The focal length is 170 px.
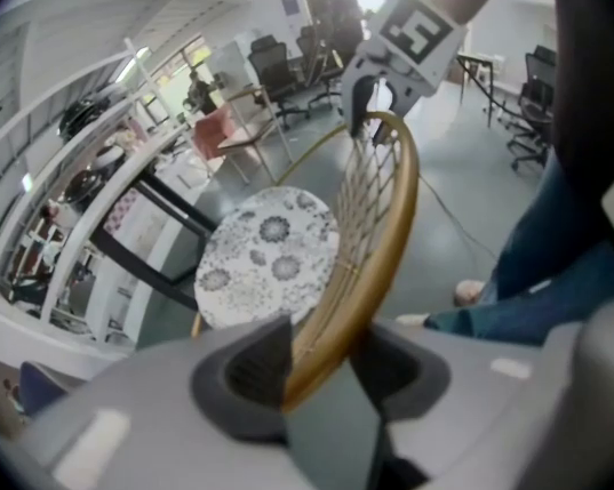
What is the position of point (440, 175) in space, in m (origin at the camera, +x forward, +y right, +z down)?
(0.940, 0.930, -0.471)

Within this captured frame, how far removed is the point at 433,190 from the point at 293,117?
1.932 meters

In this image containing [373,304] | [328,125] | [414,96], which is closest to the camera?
[373,304]

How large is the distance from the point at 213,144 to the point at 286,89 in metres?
1.033

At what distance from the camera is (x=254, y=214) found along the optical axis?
18.99 inches

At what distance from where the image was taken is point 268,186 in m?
1.301

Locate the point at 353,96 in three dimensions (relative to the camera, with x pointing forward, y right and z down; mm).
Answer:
(167, 58, -188)

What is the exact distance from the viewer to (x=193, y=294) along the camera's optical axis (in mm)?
955

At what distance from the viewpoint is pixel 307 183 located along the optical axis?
1212 millimetres

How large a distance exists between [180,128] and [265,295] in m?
1.788

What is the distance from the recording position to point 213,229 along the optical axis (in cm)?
80.7

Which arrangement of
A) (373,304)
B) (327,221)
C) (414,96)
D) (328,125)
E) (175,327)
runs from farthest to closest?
(328,125)
(175,327)
(327,221)
(414,96)
(373,304)

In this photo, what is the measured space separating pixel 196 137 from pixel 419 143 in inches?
89.19

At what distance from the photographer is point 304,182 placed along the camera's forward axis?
122.0cm

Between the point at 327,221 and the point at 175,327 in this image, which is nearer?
the point at 327,221

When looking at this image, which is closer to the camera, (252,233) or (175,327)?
(252,233)

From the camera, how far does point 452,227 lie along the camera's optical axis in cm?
77.9

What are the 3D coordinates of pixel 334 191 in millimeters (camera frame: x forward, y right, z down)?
(1110, 184, -363)

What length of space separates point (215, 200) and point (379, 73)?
62.59 inches

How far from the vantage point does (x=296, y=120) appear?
1811 mm

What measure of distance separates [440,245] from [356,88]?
0.916 meters

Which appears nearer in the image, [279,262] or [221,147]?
[279,262]

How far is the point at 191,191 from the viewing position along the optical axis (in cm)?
173.4
